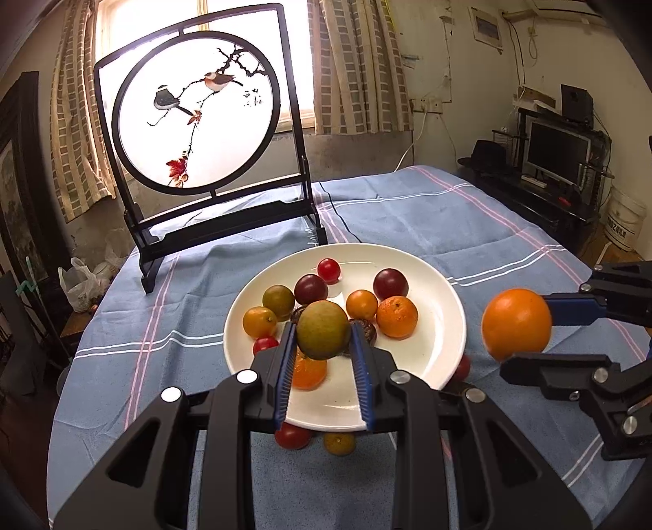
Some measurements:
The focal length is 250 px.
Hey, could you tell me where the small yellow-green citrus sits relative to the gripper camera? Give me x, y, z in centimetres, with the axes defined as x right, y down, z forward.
(0.0, 2.7, 10.8)

